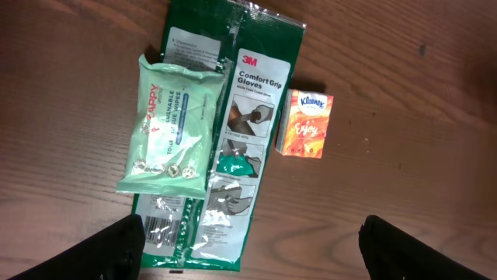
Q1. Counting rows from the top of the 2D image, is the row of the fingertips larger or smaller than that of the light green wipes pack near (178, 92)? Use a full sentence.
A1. The row number is larger for the fingertips.

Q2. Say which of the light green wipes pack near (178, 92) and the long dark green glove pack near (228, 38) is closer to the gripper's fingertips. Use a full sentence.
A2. Comparing the light green wipes pack near (178, 92) with the long dark green glove pack near (228, 38), the fingertips are nearer to the light green wipes pack.

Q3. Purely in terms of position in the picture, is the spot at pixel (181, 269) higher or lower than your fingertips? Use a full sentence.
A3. In the picture, the spot at pixel (181, 269) appears lower than the fingertips.

